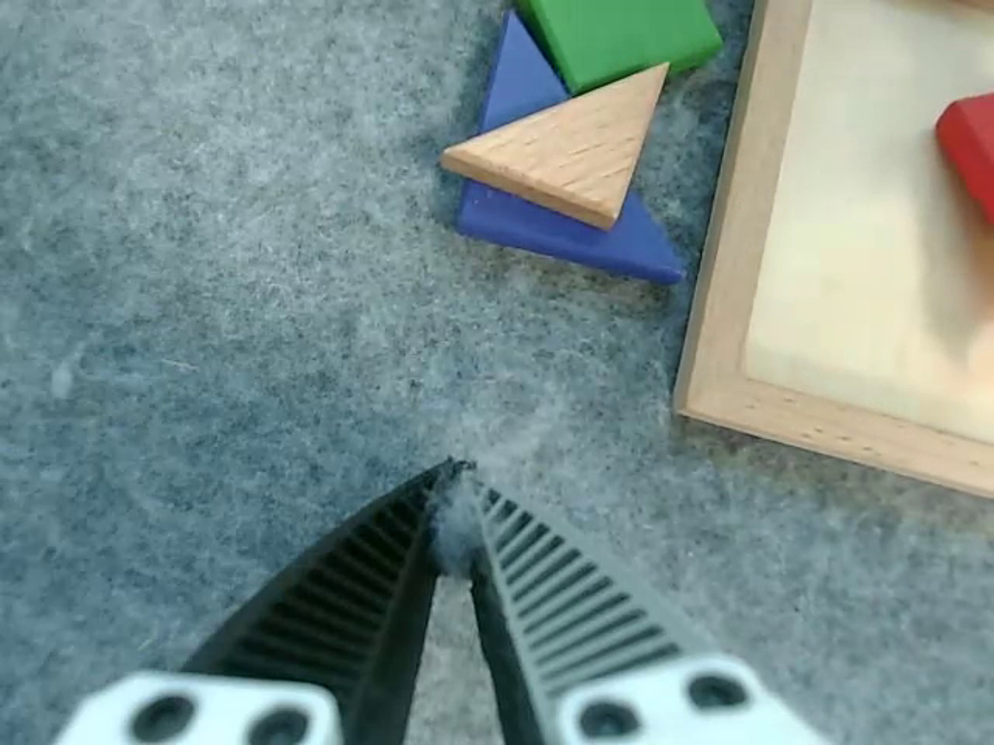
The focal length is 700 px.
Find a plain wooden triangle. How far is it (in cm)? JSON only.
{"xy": [567, 155], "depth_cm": 13.2}
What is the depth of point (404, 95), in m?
0.149
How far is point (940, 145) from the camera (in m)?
0.156
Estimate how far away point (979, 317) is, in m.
0.151
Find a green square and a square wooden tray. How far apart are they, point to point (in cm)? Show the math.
Green square: at (598, 42), depth ≈ 14.5 cm
Square wooden tray: at (841, 337), depth ≈ 14.8 cm
Offset in the image plane ≈ 7.9 cm
Depth offset = 14.8 - 14.5 = 0.3 cm
Straight-line distance = √(offset in the image plane² + depth offset²) = √(7.9² + 0.3²) = 7.9 cm
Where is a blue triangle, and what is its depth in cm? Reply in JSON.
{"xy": [637, 247], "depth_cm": 13.9}
